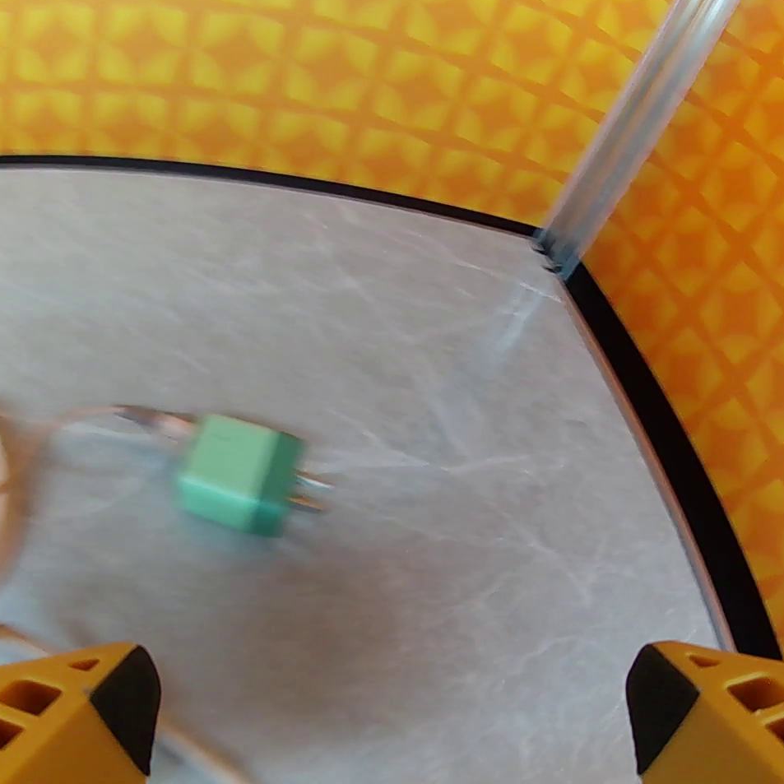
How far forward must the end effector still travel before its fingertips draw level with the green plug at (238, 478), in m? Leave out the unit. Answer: 0.111
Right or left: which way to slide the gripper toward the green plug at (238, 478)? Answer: left
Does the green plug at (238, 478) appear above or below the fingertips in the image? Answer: above
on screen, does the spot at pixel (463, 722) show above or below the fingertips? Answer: below
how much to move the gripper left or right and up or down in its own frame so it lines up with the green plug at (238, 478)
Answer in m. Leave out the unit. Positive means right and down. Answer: [-0.056, 0.039]
